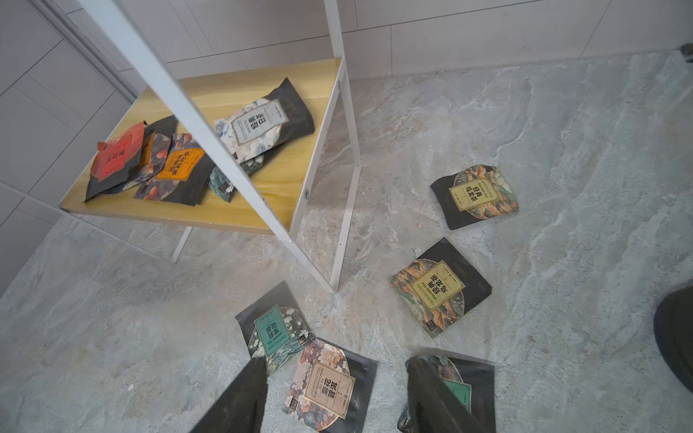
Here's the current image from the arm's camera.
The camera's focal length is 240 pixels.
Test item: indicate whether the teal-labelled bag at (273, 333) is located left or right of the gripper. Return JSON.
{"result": "left"}
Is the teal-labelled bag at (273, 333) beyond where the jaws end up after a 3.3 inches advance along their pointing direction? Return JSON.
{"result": true}
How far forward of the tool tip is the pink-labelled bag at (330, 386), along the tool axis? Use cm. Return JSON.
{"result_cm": 10.8}
